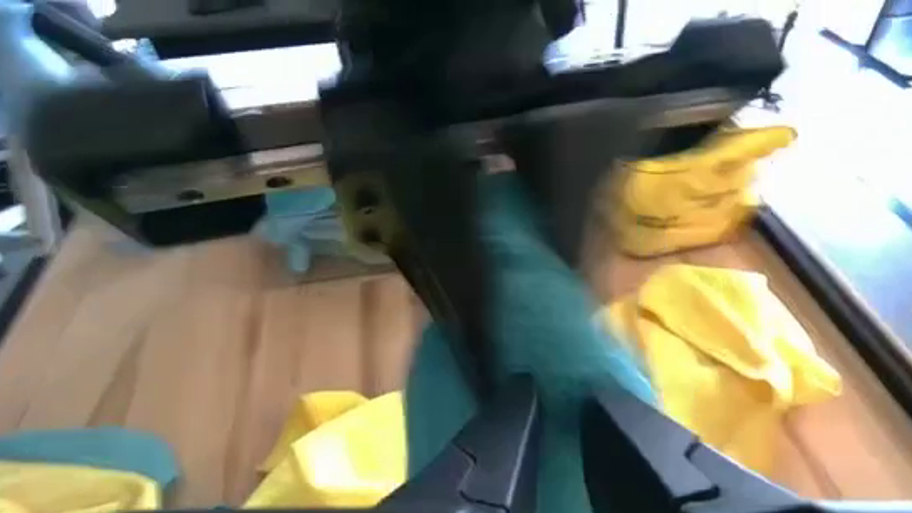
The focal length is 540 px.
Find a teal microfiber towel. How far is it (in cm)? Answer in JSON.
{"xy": [124, 450], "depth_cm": 38.4}
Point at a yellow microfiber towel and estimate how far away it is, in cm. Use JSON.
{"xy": [721, 341], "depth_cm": 43.0}
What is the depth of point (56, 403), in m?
0.43
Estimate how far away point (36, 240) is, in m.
0.57
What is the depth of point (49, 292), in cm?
52.8
